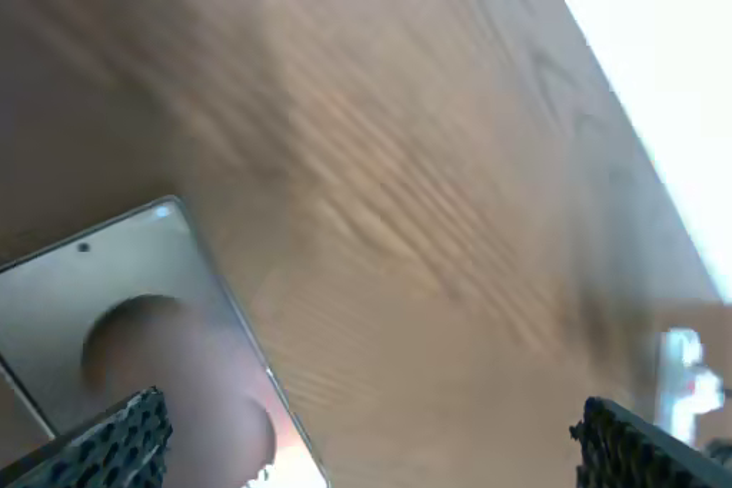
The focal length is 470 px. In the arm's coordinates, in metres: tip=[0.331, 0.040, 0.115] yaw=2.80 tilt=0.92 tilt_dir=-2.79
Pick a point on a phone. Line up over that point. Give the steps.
Phone: at (105, 319)
Going straight down, the gripper lands at: (158, 359)
Gap right in the image ≈ -0.019 m
Gap up in the image ≈ 0.015 m
Image right, in the arm's axes = (cos(yaw), sin(yaw)) = (cos(2.80), sin(2.80)) = (-0.942, 0.335)
Image up, in the arm's axes = (-sin(yaw), cos(yaw)) = (-0.335, -0.942)
Move = gap right × image right + gap up × image up = -0.019 × (-0.942, 0.335) + 0.015 × (-0.335, -0.942) = (0.013, -0.020) m
Goal = tip + move = (0.331, 0.040) + (0.013, -0.020) = (0.344, 0.020) m
Length of the move = √(0.013² + (-0.020)²) = 0.024 m
Lined up before moving (within 0.02 m)? 0.024 ≥ 0.02, so no
